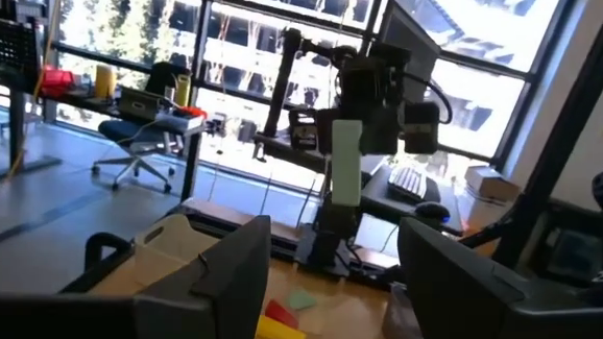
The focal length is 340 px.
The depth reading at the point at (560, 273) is 3.0m.
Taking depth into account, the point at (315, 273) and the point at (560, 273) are 3.3m apart.
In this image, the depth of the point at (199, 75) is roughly 3.4m.
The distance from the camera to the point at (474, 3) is 3.1m.
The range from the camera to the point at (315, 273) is 0.8m.
